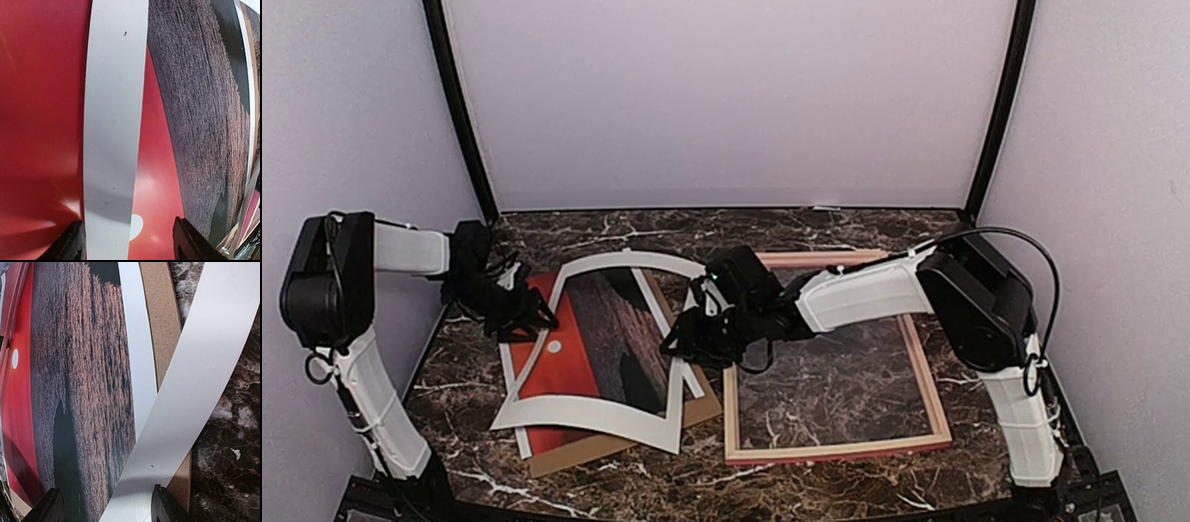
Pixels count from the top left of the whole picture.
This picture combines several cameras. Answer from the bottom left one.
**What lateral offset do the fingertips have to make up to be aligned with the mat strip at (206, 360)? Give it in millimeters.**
Right 44 mm

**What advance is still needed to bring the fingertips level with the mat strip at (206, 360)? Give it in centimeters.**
Roughly 1.8 cm

